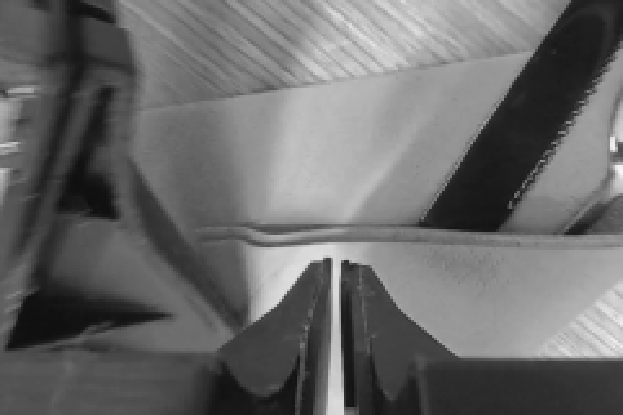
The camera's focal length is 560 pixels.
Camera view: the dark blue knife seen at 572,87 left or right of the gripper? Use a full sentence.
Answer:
From the hand's current position, the dark blue knife seen at 572,87 is to the right.
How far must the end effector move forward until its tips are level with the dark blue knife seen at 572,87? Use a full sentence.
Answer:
Moving straight along its axis, the tool tip reaches the level of the dark blue knife seen at 572,87 after 0.035 meters.
